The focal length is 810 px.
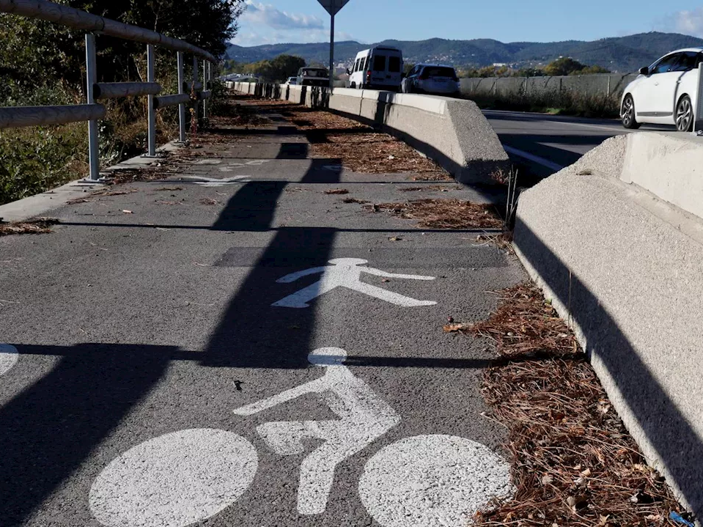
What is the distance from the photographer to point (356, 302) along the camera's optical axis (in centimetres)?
415

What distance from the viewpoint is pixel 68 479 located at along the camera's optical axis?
2.32 metres

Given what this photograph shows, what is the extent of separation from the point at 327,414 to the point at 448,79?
3188 cm

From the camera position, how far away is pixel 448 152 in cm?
897

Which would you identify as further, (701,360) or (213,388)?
(213,388)

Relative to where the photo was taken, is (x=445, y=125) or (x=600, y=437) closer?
(x=600, y=437)

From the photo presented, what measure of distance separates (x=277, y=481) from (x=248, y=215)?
4379 mm

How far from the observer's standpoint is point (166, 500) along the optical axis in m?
2.24

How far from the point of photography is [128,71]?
14866mm

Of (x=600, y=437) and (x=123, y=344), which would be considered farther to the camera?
(x=123, y=344)

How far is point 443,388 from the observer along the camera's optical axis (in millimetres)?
3091

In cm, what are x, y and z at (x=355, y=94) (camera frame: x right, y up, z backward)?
(9, 428, -2055)

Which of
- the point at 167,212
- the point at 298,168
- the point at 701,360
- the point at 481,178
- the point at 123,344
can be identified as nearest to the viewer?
the point at 701,360

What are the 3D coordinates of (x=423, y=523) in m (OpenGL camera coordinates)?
(0.19, -0.70, -2.19)

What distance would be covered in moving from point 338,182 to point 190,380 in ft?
18.6

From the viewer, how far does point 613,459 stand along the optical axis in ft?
8.35

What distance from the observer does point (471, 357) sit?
3427 mm

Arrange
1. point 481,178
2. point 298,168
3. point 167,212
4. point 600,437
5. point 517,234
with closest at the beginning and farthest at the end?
1. point 600,437
2. point 517,234
3. point 167,212
4. point 481,178
5. point 298,168

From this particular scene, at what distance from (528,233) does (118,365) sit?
8.68 ft

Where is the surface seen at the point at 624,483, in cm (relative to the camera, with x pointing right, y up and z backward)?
(79, -64, -239)

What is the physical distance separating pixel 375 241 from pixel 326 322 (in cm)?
185

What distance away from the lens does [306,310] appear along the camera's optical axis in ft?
13.2

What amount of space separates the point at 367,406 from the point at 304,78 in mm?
55327
